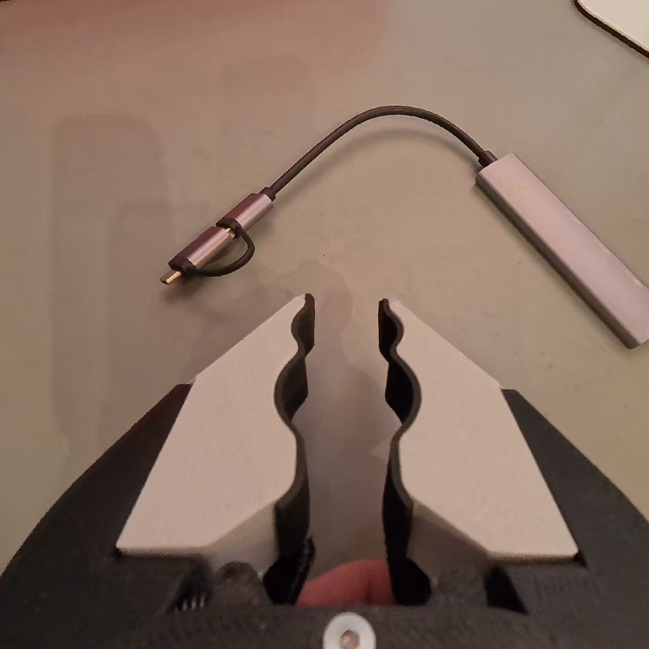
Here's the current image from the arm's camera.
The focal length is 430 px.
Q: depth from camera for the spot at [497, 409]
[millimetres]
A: 86
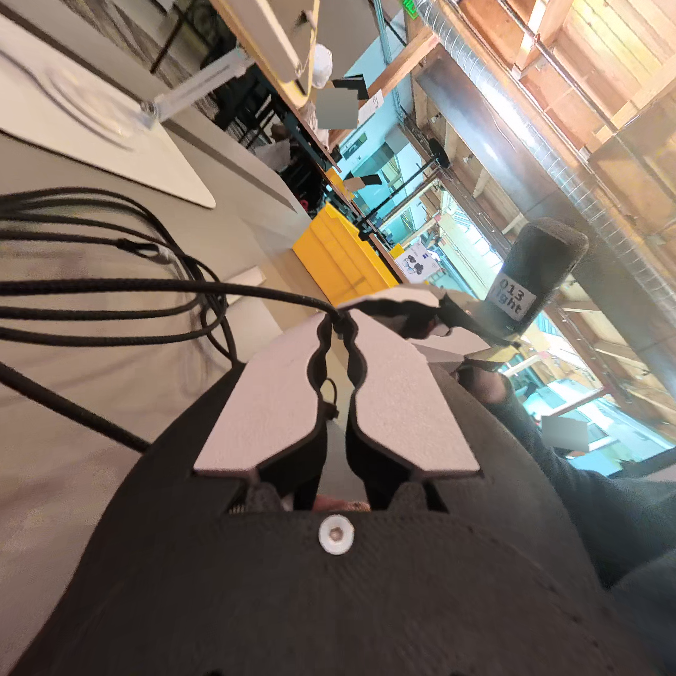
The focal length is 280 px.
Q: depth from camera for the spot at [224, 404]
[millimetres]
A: 79
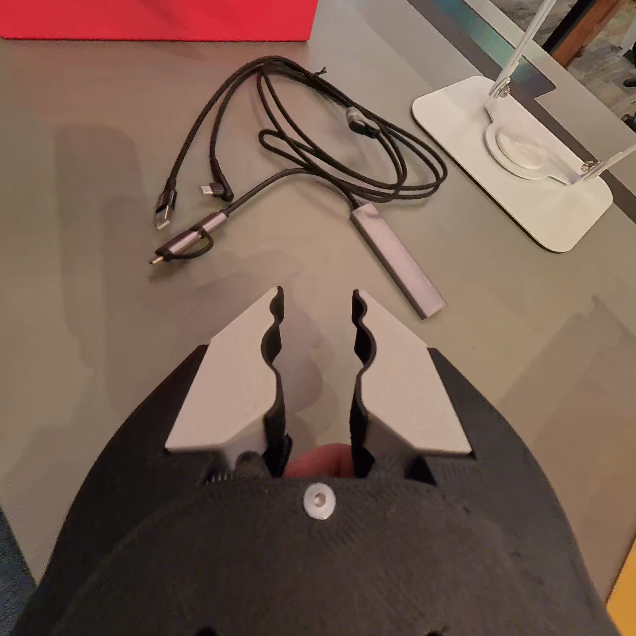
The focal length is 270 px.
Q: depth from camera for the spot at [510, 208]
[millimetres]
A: 267
